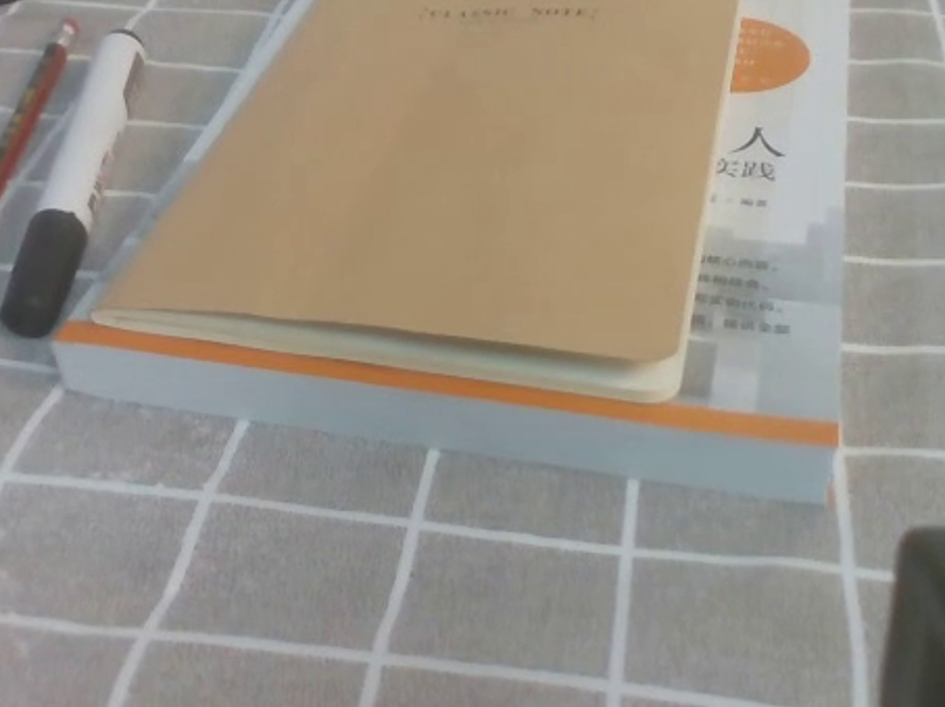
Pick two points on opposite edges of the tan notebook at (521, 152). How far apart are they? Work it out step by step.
Real size ≈ 13.7 cm
Edge pixels: (236, 116), (708, 177)
Size in the image = √((708 - 236)² + (177 - 116)²) = 476 px
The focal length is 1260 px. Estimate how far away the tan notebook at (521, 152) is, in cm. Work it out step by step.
Depth = focal length · real size / size in the image = 1260 · 13.7 / 476 = 36.3 cm
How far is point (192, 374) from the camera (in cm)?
30.2
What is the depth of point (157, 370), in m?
0.303
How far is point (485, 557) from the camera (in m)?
0.275
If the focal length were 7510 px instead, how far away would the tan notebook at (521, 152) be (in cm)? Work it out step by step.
Depth = focal length · real size / size in the image = 7510 · 13.7 / 476 = 216.1 cm
